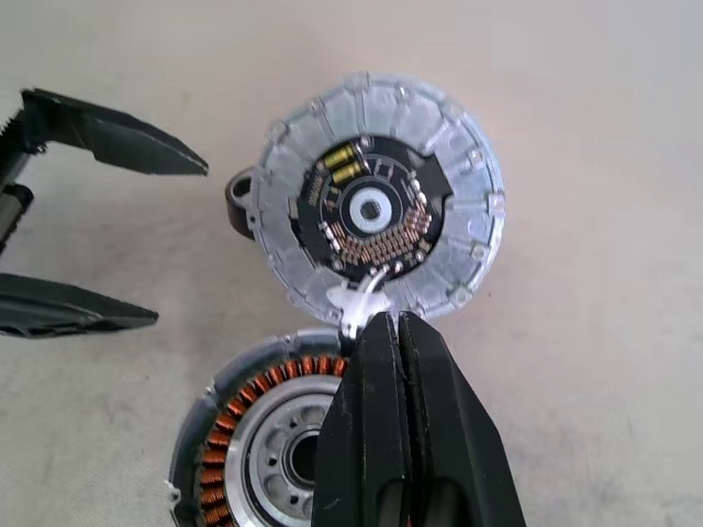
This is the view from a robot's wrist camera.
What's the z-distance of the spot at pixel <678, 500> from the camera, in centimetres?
14.2
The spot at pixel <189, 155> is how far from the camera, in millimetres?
189
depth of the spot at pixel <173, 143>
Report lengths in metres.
0.189
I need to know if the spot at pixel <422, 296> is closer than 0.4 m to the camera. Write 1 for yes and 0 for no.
1
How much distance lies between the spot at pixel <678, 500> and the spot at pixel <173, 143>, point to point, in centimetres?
23.2
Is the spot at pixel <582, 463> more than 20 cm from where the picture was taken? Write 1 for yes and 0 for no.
0
